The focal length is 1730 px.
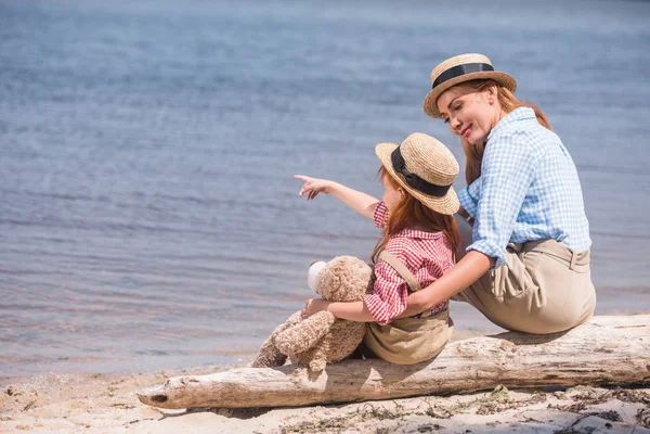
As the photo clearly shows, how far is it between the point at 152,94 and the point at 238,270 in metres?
19.7

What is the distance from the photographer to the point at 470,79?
8.27m

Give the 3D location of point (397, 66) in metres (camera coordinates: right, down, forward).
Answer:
(1.94, -4.04, 46.56)

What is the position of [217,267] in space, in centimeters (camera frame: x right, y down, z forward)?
(-96, 45, 1532)

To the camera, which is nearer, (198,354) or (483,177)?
(483,177)

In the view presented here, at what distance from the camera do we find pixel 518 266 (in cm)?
800

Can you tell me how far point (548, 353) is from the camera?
835 centimetres

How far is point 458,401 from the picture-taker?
27.3 feet

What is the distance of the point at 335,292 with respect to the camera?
7703 mm

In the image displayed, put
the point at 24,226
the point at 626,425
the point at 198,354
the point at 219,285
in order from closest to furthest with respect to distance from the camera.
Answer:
the point at 626,425
the point at 198,354
the point at 219,285
the point at 24,226

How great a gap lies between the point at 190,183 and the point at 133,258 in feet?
18.8

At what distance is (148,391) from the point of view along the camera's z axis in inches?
325

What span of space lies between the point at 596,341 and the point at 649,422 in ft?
3.04

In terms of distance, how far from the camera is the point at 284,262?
15719 millimetres

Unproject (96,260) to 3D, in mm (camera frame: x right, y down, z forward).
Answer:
(-2011, 387, 15242)

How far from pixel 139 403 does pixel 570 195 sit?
2.74 metres

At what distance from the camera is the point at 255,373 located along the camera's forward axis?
819 cm

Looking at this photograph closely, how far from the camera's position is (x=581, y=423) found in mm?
7422

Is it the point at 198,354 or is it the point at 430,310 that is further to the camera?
the point at 198,354

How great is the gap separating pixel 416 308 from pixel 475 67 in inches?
52.9

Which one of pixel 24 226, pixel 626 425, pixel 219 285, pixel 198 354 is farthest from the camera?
pixel 24 226

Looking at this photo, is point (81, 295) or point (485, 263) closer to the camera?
point (485, 263)

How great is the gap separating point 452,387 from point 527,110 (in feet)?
4.64
